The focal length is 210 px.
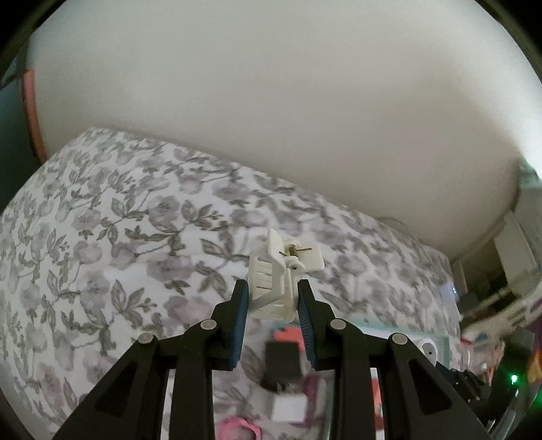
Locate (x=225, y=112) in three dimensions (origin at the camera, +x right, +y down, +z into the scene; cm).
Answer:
(-10.2, -27.2, 41.1)

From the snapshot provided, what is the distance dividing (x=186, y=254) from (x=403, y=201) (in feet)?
1.681

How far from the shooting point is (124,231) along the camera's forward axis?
29.8 cm

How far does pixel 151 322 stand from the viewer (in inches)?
9.18

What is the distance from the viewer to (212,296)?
0.281m

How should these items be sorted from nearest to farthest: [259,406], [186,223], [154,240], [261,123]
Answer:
[259,406] < [154,240] < [186,223] < [261,123]

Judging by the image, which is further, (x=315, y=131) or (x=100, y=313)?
(x=315, y=131)

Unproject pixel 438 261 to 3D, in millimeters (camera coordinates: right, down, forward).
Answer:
(496, 85, 464)

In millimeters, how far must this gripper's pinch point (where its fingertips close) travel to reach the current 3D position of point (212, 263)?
201

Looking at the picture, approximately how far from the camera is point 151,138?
47.8cm

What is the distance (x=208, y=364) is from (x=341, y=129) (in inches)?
17.76

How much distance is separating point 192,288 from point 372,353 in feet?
0.874

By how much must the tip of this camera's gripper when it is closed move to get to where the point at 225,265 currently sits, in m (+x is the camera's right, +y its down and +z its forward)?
(-0.069, 0.016, 0.184)

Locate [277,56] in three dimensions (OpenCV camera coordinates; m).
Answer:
(0.015, -0.345, 0.300)

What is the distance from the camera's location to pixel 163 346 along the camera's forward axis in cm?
6.6

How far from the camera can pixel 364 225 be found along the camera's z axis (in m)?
0.453

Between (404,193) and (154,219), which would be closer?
(154,219)

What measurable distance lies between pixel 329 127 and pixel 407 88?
0.647 feet

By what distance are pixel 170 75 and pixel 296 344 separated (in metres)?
0.596

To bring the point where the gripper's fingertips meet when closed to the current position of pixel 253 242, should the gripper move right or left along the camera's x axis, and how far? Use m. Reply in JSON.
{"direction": "left", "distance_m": 0.028}

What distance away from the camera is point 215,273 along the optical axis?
30.3 centimetres

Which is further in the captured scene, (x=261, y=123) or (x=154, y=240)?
(x=261, y=123)

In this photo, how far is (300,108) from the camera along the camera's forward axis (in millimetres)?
374

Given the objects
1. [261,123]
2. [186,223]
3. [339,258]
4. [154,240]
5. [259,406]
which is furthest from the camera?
[261,123]

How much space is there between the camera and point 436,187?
0.396 m

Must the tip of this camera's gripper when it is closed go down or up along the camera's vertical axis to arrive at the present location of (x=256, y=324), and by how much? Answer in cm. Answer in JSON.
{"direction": "down", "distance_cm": 9.5}

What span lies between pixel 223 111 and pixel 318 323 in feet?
1.548
